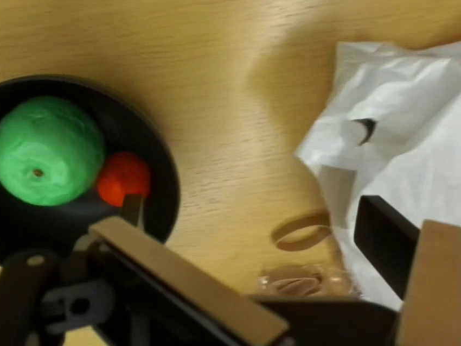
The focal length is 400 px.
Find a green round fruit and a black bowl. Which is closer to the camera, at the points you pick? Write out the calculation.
Green round fruit: at (45, 155), depth ~ 26.3 cm
Black bowl: at (45, 226), depth ~ 34.6 cm
Comparison: 26.3 < 34.6
Answer: green round fruit
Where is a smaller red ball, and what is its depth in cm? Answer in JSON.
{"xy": [125, 174], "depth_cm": 29.7}
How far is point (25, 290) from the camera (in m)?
0.093
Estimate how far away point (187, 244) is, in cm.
38.3
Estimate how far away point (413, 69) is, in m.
0.232
